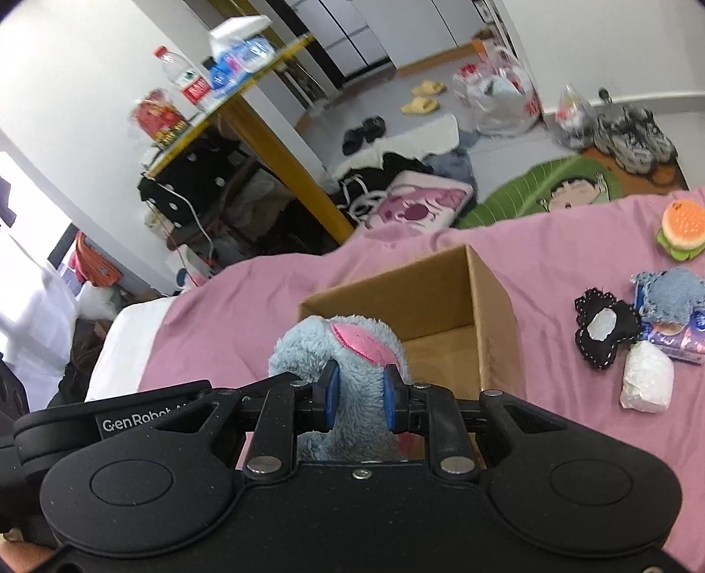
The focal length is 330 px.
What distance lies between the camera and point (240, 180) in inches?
45.60

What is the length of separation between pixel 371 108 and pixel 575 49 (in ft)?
4.775

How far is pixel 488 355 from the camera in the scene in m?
0.164

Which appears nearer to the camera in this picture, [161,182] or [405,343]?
[405,343]

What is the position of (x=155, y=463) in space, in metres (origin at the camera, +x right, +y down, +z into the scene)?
(-0.041, 0.034, 0.049)

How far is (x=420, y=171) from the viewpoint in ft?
3.759

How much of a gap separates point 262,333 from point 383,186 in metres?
0.839

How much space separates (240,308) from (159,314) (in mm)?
392

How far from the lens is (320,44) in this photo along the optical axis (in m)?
2.229

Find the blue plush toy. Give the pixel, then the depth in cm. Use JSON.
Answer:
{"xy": [352, 352], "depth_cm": 13.8}

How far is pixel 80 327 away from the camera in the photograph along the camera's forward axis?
67.40 inches

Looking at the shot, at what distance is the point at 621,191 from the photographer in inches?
27.43

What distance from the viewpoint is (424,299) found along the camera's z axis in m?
0.258

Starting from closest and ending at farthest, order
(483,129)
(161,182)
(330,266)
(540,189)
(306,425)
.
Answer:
(306,425) < (330,266) < (540,189) < (161,182) < (483,129)

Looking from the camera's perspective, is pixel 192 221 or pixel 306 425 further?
pixel 192 221

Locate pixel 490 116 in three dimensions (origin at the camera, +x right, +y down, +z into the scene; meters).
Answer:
(0.468, -0.644, 1.018)

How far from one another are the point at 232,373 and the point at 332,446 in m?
0.350

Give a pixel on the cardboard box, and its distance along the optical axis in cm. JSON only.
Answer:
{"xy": [493, 303], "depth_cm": 20.2}

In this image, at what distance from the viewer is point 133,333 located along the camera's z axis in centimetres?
78.3
